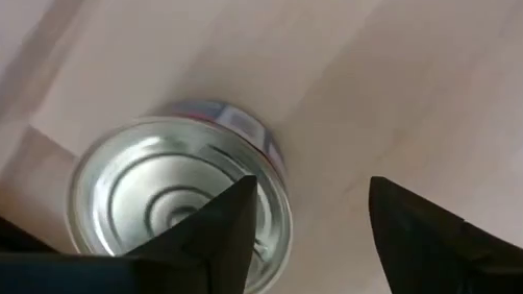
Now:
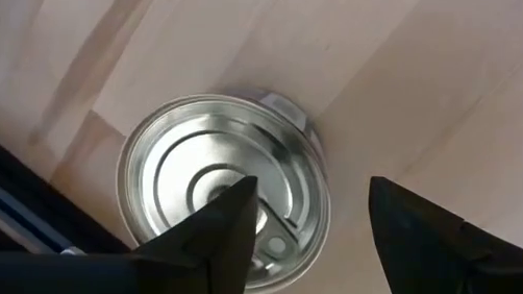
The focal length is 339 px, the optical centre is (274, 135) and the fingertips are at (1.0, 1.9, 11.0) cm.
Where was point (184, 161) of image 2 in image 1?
[140, 183]
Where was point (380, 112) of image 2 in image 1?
[338, 119]
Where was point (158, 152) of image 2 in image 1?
[112, 175]
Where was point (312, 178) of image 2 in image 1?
[274, 197]
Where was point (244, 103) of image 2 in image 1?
[201, 125]
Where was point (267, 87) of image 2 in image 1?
[222, 99]
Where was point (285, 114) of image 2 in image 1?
[244, 132]
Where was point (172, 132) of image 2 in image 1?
[126, 155]
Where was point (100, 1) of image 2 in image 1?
[31, 10]
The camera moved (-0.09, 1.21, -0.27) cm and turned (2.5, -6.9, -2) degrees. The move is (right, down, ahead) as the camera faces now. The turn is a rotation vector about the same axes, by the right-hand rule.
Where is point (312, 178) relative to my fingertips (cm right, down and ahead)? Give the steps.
In image 1: (274, 197)
Lens distortion: small
Corrected for the turn = (274, 197) rotated by (-2.5, 6.9, 2) degrees = (313, 214)
Parallax in y = 214 - 178 = 36 px
Pixels from centre = 214 - 135 = 79 px
Depth = (focal length * move down - pixels from centre * move ahead) / parallax = (339 * 1.21 - 79 * (-0.27)) / 36 = (410.19 - (-21.33)) / 36 = 431.52 / 36 = 12.0 cm
Right of the camera = (x - centre x) * depth / focal length = (312 - 274) * 12.0 / 339 = 1.3 cm
Down from the camera = (y - centre y) * depth / focal length = (178 - 135) * 12.0 / 339 = 1.5 cm
Offset = (right, down, depth) - fingertips = (1.3, 1.5, 12.0) - (1.0, 1.9, 11.0) = (0.3, -0.4, 1.0) cm
Would closing now pinch that exact spot? maybe
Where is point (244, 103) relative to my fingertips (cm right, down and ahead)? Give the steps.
In image 1: (201, 125)
Lens distortion: small
Corrected for the turn = (201, 125) rotated by (-2.5, 6.9, 2) degrees = (243, 138)
Parallax in y = 138 - 103 = 35 px
Pixels from centre = 138 - 135 = 3 px
Depth = (focal length * move down - pixels from centre * move ahead) / parallax = (339 * 1.21 - 3 * (-0.27)) / 35 = (410.19 - (-0.81)) / 35 = 411 / 35 = 11.7 cm
Right of the camera = (x - centre x) * depth / focal length = (244 - 274) * 11.7 / 339 = -1.0 cm
Down from the camera = (y - centre y) * depth / focal length = (103 - 135) * 11.7 / 339 = -1.1 cm
Offset = (right, down, depth) - fingertips = (-1.0, -1.1, 11.7) - (1.0, 1.9, 11.0) = (-2.0, -3.0, 0.7) cm
Would closing now pinch that exact spot? no
